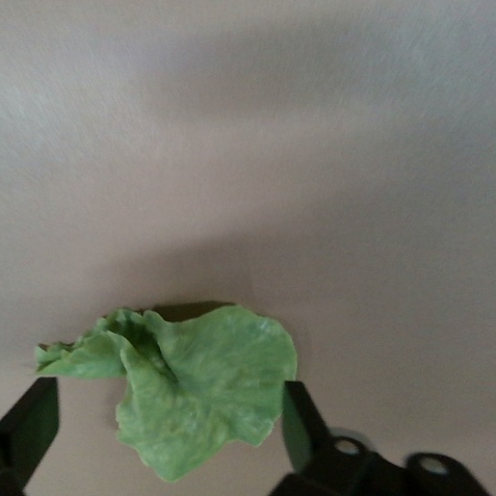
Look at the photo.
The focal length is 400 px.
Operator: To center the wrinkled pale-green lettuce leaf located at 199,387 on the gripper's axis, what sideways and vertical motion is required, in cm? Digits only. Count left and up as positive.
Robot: [-1.2, -2.2]
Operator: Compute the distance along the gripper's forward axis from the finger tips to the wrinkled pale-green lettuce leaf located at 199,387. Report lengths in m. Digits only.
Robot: 0.066
